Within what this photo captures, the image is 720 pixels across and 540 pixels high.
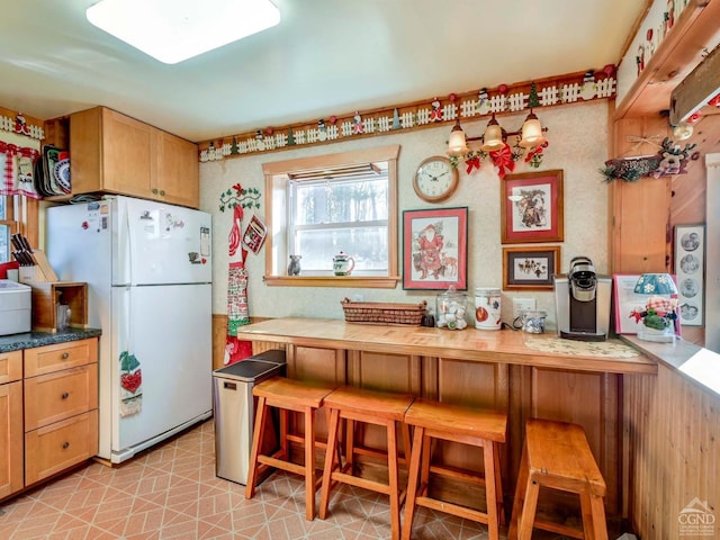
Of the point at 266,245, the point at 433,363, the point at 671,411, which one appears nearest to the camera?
the point at 671,411

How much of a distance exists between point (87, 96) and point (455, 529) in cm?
327

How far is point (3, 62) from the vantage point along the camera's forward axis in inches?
73.8

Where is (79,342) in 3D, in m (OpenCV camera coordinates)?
(-1.82, 0.47, 2.32)

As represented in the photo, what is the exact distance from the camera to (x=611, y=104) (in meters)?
2.01

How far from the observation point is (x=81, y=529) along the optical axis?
5.87ft

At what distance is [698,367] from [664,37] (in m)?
1.19

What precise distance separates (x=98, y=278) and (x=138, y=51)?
147cm

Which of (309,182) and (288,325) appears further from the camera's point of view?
(309,182)

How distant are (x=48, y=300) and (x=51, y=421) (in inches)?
29.4

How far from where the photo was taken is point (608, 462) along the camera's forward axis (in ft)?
5.74

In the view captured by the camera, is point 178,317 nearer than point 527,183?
No

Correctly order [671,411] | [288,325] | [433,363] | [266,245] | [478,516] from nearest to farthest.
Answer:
[671,411] < [478,516] < [433,363] < [288,325] < [266,245]

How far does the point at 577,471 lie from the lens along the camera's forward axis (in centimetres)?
131

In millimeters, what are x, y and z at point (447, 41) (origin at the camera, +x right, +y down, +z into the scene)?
(422, -1108, 1736)

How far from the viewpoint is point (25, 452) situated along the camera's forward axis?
2.04 meters

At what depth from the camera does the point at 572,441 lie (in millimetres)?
1513

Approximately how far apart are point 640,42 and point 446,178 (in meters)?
1.10

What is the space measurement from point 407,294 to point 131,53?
2.06 metres

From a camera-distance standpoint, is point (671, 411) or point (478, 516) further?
point (478, 516)

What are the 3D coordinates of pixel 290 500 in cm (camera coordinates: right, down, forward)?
(-39, 130, 203)

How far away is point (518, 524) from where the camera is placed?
1628 millimetres

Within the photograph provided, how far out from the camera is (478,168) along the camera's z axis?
7.48 feet
